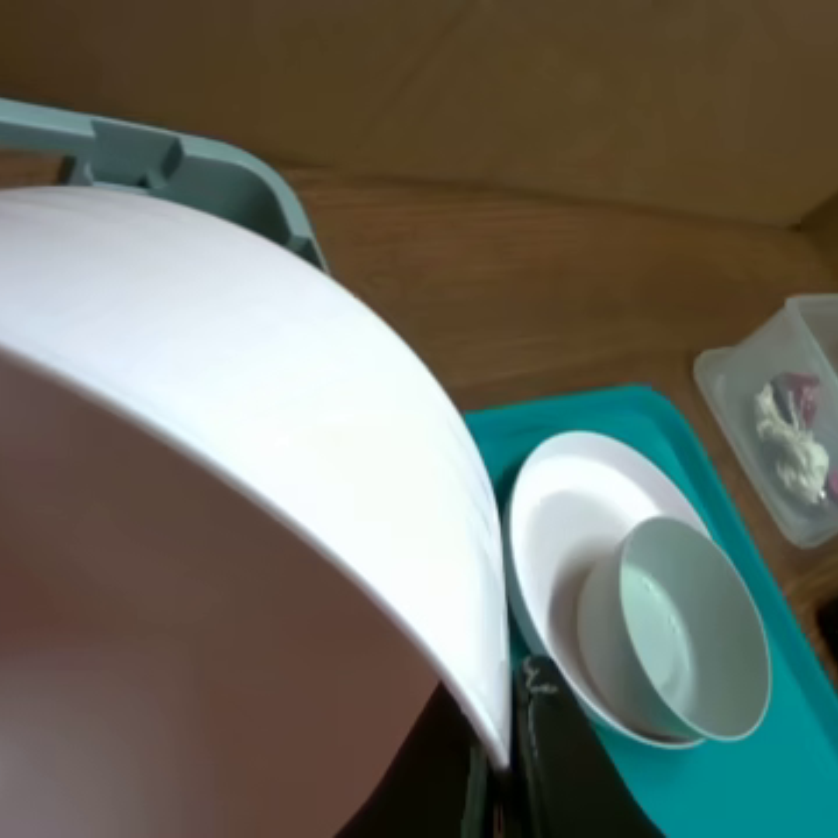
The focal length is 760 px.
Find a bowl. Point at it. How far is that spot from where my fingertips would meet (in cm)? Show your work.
Where the fingertips would meet: pixel (497, 688), depth ≈ 9.5 cm
Bowl: pixel (671, 629), depth ≈ 45.1 cm
Forward = object depth - fingertip depth = 45.1 - 9.5 = 35.6 cm
Right of the fingertips ≈ 10.0 cm
Down from the fingertips ≈ 9.1 cm
Straight-line distance = √(forward² + right² + down²) = √(35.6² + 10.0² + 9.1²) = 38.1 cm
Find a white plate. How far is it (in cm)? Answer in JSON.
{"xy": [592, 489], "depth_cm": 47.5}
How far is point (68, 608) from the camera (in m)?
0.132
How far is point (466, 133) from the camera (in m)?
0.507
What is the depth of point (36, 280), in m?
0.066
